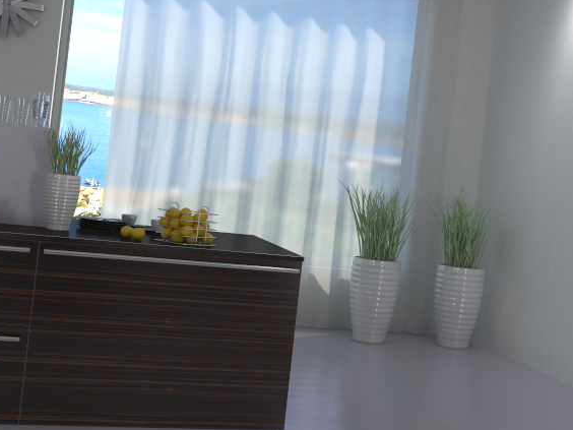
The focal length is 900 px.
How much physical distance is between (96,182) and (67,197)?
332 cm

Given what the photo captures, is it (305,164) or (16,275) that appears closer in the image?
(16,275)

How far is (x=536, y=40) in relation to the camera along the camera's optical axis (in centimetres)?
699

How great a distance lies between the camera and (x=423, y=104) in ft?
25.2

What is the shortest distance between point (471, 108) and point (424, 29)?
82 cm

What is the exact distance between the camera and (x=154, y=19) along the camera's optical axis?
23.4 ft

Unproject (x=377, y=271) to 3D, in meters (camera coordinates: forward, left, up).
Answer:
(6.94, -0.70, -0.44)

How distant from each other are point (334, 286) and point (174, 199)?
1501 mm

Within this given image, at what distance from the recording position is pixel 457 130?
780 centimetres

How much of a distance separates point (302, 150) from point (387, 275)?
129 centimetres

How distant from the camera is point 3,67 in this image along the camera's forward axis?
687 cm

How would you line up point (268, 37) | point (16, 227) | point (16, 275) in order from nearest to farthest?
point (16, 275), point (16, 227), point (268, 37)

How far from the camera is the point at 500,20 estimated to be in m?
7.70

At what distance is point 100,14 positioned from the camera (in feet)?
23.8

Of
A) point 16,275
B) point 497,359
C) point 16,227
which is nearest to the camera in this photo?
point 16,275

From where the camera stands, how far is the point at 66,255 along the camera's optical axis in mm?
3725

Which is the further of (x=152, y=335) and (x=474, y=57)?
(x=474, y=57)

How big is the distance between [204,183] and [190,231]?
10.9 feet

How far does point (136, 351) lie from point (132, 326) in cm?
10

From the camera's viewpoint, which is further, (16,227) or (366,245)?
(366,245)

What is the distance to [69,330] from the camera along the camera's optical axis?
3.79 metres

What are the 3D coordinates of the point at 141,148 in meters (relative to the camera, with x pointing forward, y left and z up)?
(7.17, 1.12, 0.52)

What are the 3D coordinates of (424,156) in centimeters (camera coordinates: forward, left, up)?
(769, -119, 51)
